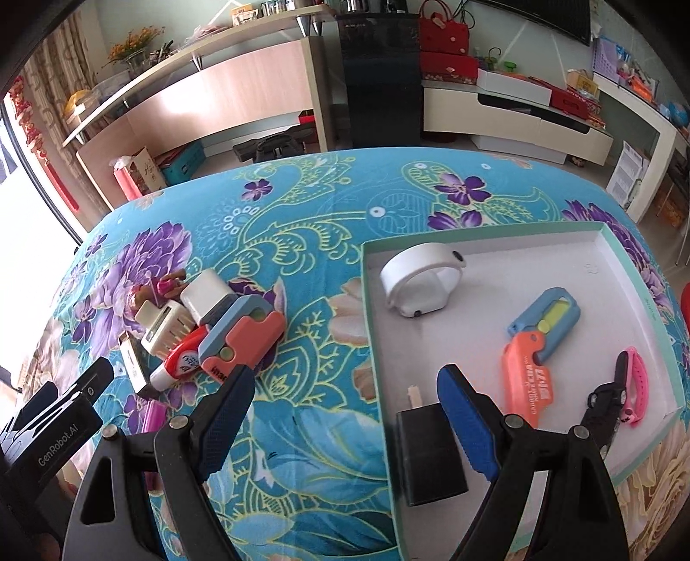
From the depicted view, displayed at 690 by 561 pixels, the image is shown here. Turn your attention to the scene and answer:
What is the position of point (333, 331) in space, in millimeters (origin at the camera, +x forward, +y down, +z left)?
(196, 26, 8)

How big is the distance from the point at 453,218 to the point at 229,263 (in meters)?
0.23

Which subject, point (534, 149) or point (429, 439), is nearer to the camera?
point (429, 439)

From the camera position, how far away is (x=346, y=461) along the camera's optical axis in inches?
5.60

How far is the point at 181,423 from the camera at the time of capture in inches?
2.66

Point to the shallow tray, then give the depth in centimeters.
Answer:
(483, 235), 20.1 centimeters

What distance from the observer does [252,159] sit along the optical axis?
1143 mm

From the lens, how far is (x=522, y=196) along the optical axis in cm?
24.9

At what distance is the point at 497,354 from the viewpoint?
16.4cm

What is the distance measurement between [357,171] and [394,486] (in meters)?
0.31

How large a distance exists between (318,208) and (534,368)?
0.806ft

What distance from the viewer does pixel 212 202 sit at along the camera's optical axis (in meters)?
0.31

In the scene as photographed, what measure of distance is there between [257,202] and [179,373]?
0.685ft

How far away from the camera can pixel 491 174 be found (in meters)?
0.27

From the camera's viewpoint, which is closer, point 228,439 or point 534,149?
point 228,439

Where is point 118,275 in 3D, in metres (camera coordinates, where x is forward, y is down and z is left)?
(0.269, -0.030, 0.314)

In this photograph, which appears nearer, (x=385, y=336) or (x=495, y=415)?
(x=495, y=415)

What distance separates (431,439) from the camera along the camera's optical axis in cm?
11.1
